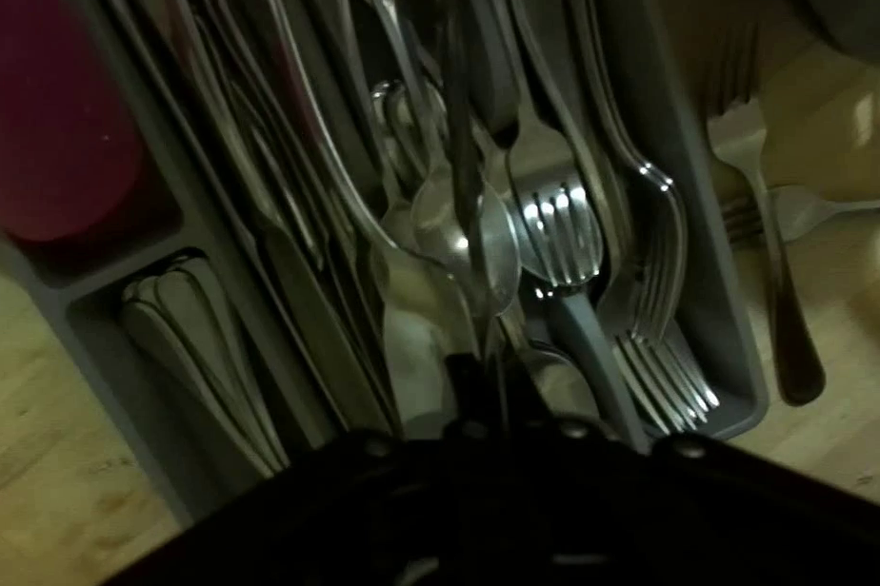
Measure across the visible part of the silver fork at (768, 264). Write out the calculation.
Real span ≈ 18.2 cm
Opposite edges: (725, 42), (796, 404)
Span in the image = sqrt((796 - 725)^2 + (404 - 42)^2) = 369 px
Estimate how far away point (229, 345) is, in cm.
30.2
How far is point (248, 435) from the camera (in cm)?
31.2
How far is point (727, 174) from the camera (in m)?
0.32
